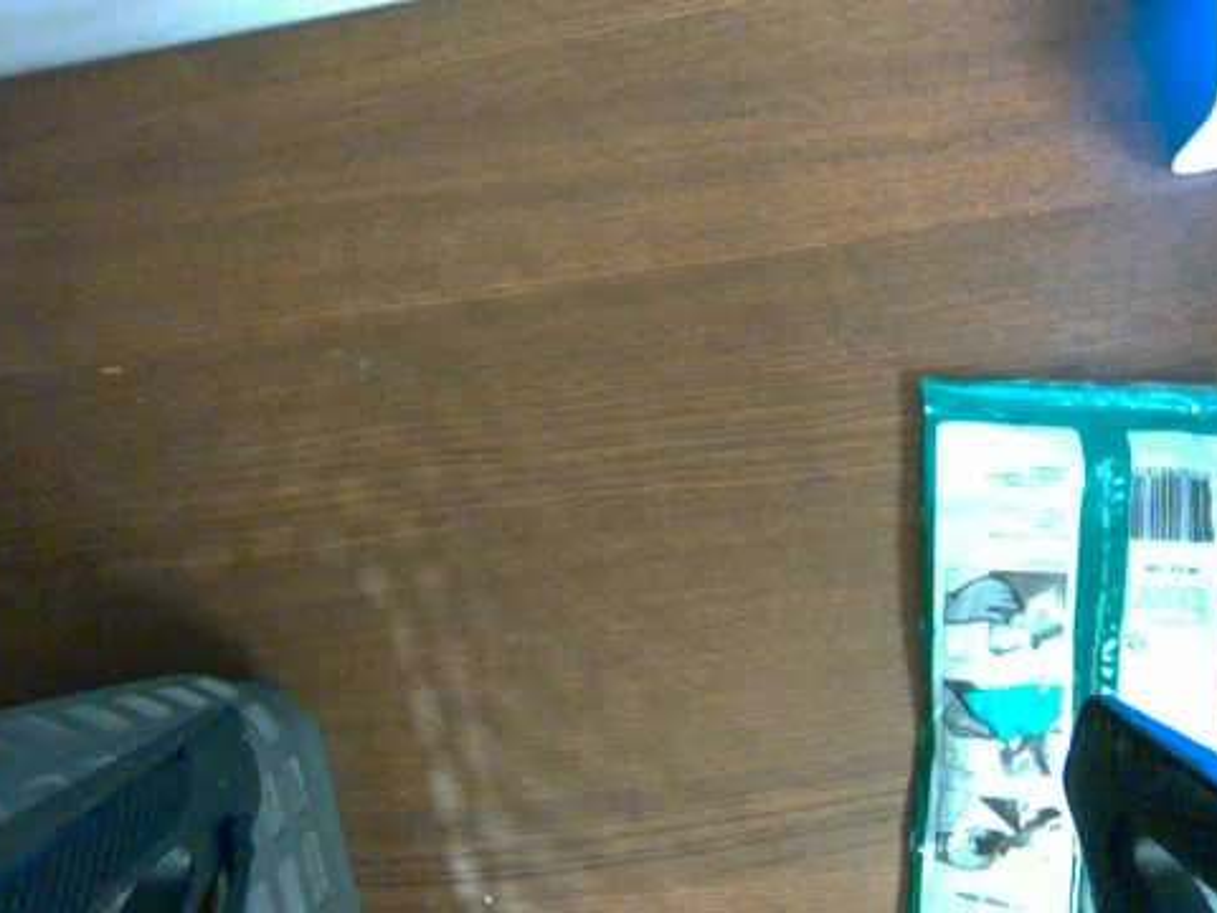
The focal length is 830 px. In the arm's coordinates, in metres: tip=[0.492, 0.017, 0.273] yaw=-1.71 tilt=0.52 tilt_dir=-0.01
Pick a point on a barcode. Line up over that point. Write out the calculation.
Barcode: pixel (1167, 490)
Spot straight below the gripper: (709, 572)
Offset right in the image ≈ 0.194 m
Offset up in the image ≈ 0.037 m
Image right, in the arm's axes = (cos(yaw), sin(yaw)) = (cos(-1.71), sin(-1.71)) = (-0.139, -0.990)
Image up, in the arm's axes = (-sin(yaw), cos(yaw)) = (0.990, -0.139)
Move = offset right * image right + offset up * image up = 0.194 * (-0.139, -0.990) + 0.037 * (0.990, -0.139) = (0.010, -0.197) m
Target = tip + move = (0.492, 0.017) + (0.010, -0.197) = (0.502, -0.180) m
Distance to move = sqrt(0.010^2 + (-0.197)^2) = 0.197 m
Lined up before the move (within 0.02 m)? 0.197 >= 0.02, so no
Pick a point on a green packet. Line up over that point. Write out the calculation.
Green packet: pixel (1083, 478)
Spot straight below the gripper: (709, 572)
Offset right in the image ≈ 0.159 m
Offset up in the image ≈ 0.042 m
Image right, in the arm's axes = (cos(yaw), sin(yaw)) = (cos(-1.71), sin(-1.71)) = (-0.139, -0.990)
Image up, in the arm's axes = (-sin(yaw), cos(yaw)) = (0.990, -0.139)
Move = offset right * image right + offset up * image up = 0.159 * (-0.139, -0.990) + 0.042 * (0.990, -0.139) = (0.019, -0.163) m
Target = tip + move = (0.492, 0.017) + (0.019, -0.163) = (0.511, -0.146) m
Distance to move = sqrt(0.019^2 + (-0.163)^2) = 0.164 m
Lined up before the move (within 0.02 m)? 0.164 >= 0.02, so no
